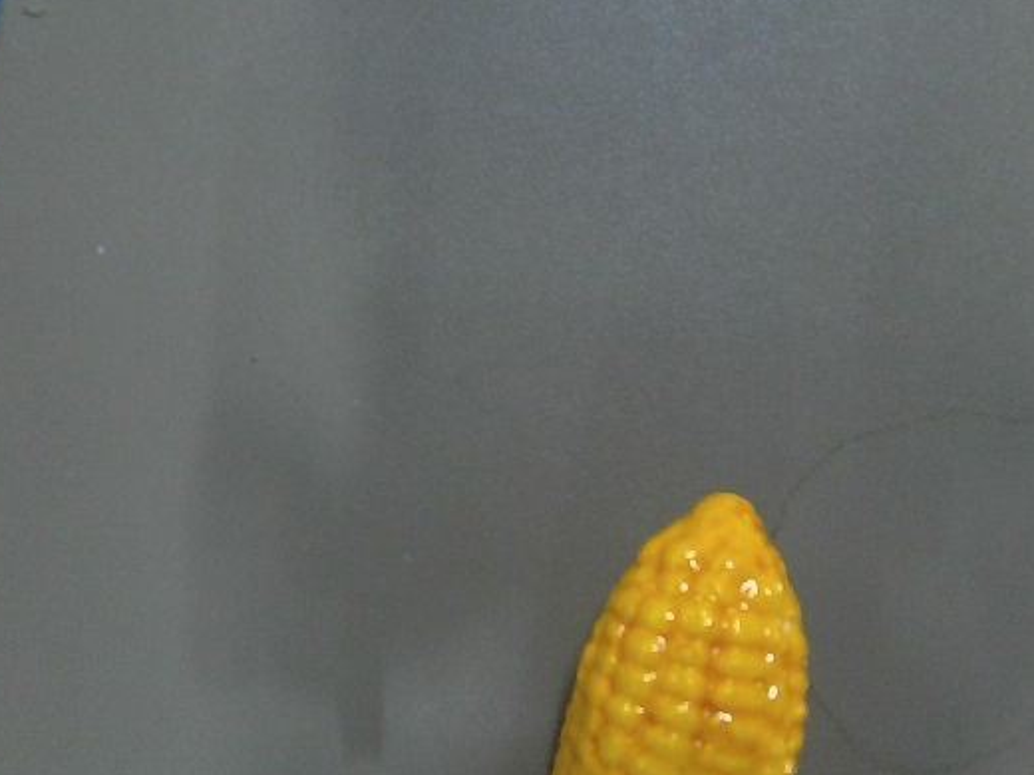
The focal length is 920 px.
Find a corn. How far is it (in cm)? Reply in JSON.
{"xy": [679, 746], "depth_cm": 14.2}
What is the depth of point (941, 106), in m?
0.179
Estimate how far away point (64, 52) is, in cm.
18.5
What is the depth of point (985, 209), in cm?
17.9
